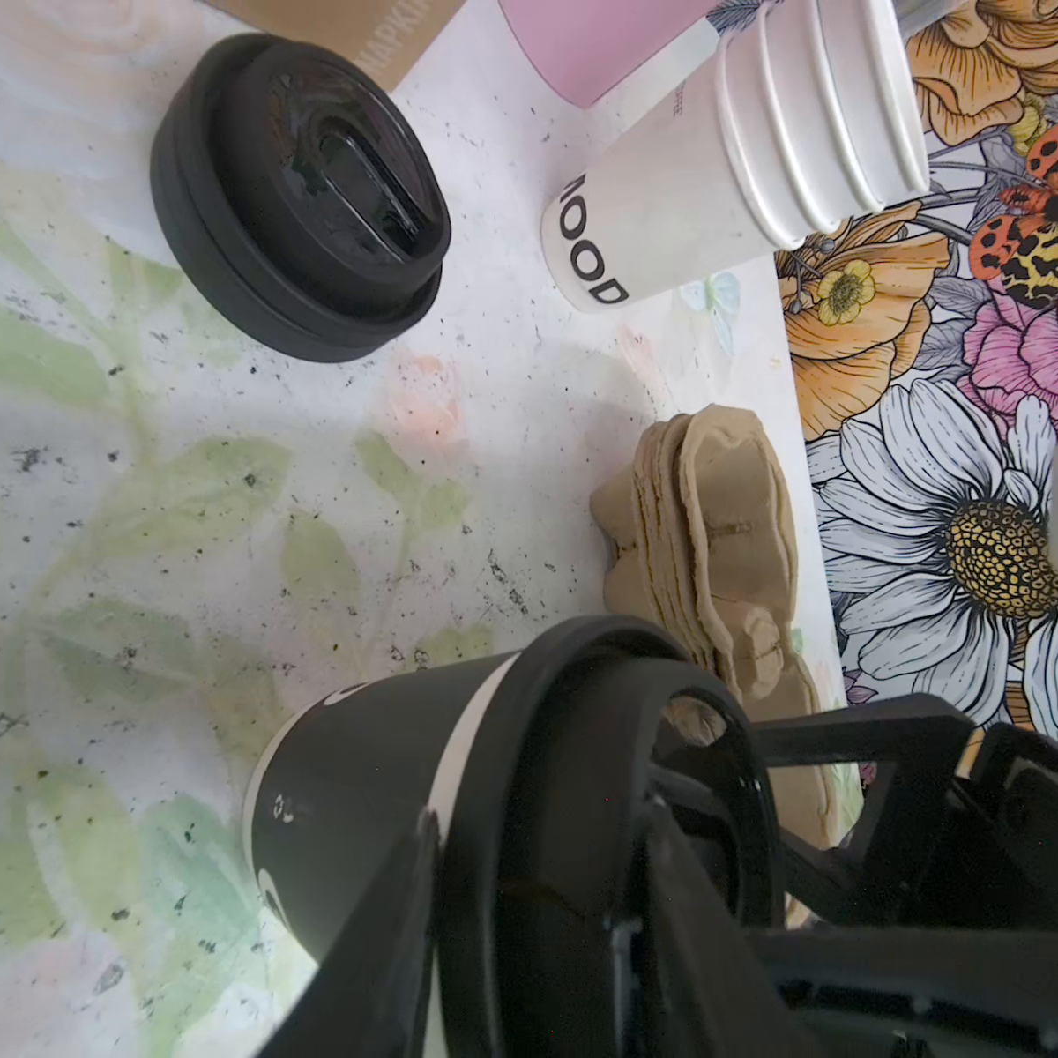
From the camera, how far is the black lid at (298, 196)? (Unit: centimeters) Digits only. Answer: 16.4
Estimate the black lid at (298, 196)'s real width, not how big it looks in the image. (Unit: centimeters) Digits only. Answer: 8.5
